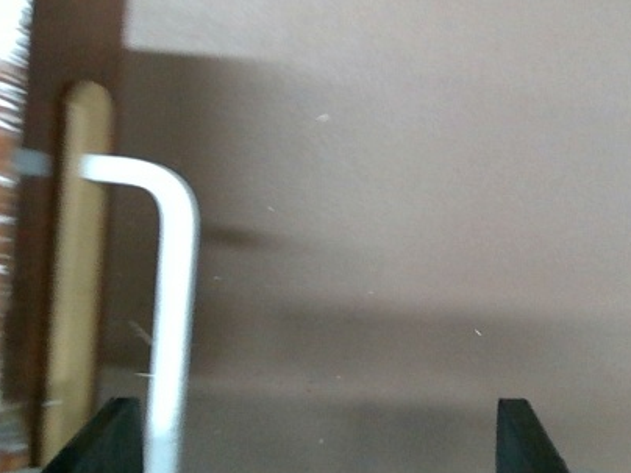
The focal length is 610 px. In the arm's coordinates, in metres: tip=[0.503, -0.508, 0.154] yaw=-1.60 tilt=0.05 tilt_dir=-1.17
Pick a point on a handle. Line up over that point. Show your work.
Handle: pixel (174, 283)
Where the gripper would land: (325, 289)
Error right in the image ≈ -0.042 m
Error up in the image ≈ 0.036 m
Image right, in the arm's axes = (cos(yaw), sin(yaw)) = (cos(-1.60), sin(-1.60)) = (-0.029, -1.000)
Image up, in the arm's axes = (-sin(yaw), cos(yaw)) = (1.000, -0.029)
Move = error right × image right + error up × image up = -0.042 × (-0.029, -1.000) + 0.036 × (1.000, -0.029) = (0.037, 0.041) m
New position = tip + move = (0.503, -0.508) + (0.037, 0.041) = (0.540, -0.467) m
Distance to move = √(0.037² + 0.041²) = 0.055 m
Lined up before moving (within 0.02 m)? 0.055 ≥ 0.02, so no
